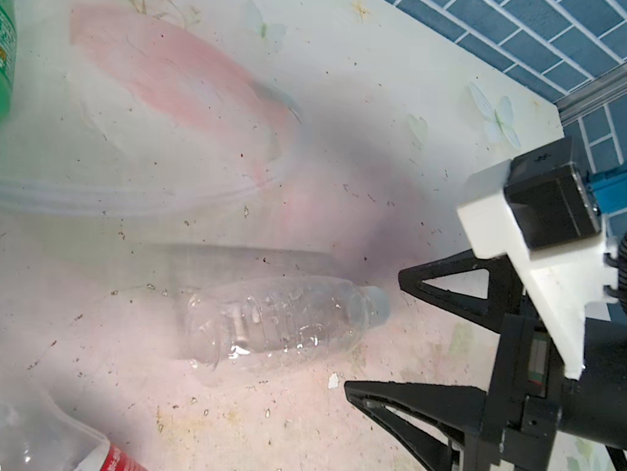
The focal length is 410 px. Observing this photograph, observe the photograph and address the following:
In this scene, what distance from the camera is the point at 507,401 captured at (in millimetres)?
178

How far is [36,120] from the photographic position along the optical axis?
0.779 ft

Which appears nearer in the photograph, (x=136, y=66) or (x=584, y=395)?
(x=584, y=395)

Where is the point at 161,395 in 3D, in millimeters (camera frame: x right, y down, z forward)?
(-90, 89, 229)

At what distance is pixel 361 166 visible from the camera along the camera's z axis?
1.292ft

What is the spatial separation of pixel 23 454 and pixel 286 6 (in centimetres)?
38.3

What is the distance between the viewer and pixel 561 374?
0.184m

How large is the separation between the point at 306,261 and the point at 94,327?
157mm

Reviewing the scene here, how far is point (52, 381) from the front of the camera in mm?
201

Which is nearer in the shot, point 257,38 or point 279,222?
point 279,222

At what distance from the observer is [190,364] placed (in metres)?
0.245

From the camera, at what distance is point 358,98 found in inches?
16.62

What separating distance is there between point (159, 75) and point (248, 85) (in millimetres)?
74

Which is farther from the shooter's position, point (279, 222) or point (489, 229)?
point (279, 222)

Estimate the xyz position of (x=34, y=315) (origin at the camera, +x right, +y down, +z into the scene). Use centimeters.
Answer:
(-14.8, 4.0, 20.6)

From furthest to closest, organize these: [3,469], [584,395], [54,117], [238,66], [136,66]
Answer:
[238,66], [136,66], [54,117], [584,395], [3,469]

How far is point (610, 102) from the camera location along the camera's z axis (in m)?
0.742

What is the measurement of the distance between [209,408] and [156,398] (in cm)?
3.3

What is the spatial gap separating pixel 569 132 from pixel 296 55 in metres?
0.633

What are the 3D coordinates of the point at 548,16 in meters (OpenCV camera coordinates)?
(0.321, -0.278, 0.599)

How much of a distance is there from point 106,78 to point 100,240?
105mm

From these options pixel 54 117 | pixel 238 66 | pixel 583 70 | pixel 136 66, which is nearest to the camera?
pixel 54 117

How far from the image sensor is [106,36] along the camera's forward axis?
0.280 metres
